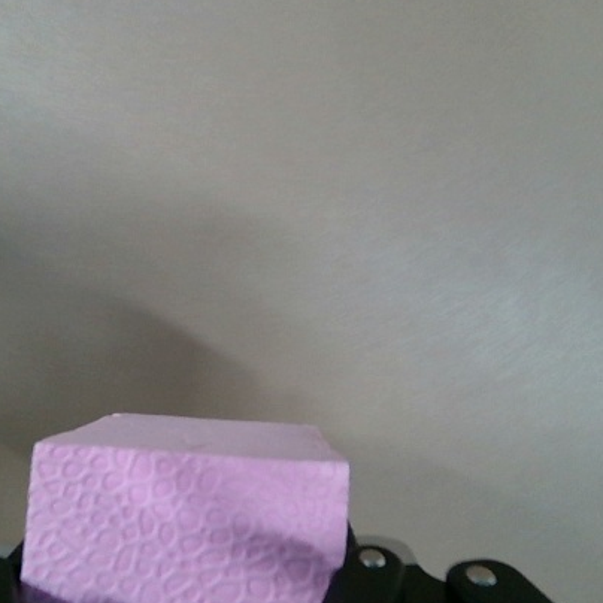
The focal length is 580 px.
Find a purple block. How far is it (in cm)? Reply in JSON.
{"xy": [181, 532], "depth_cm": 10.5}
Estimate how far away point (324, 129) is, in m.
0.233
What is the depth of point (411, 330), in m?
0.234
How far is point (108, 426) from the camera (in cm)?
13.9
